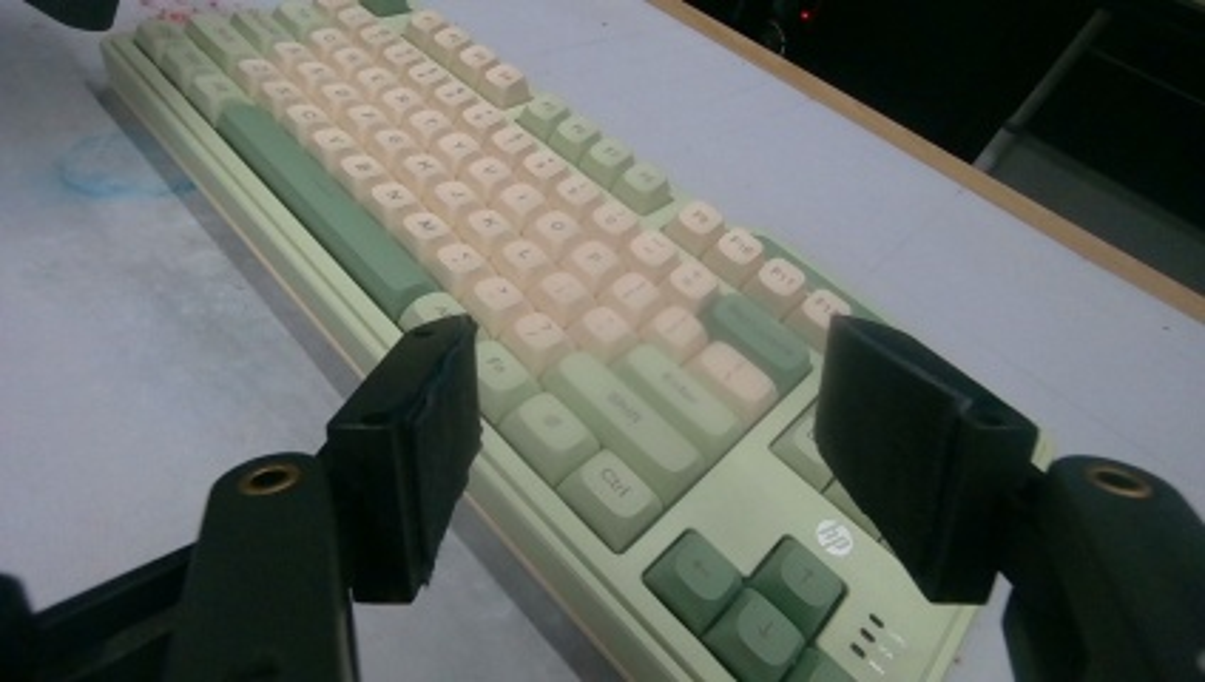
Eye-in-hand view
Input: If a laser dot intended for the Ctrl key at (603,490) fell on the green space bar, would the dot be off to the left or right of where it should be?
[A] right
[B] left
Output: B
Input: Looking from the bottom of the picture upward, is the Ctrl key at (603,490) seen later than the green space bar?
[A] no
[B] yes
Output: A
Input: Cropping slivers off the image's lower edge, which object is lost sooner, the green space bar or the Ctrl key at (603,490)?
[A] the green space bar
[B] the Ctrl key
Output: B
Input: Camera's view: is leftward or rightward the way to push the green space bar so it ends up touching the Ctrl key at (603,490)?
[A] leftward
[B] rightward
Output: B
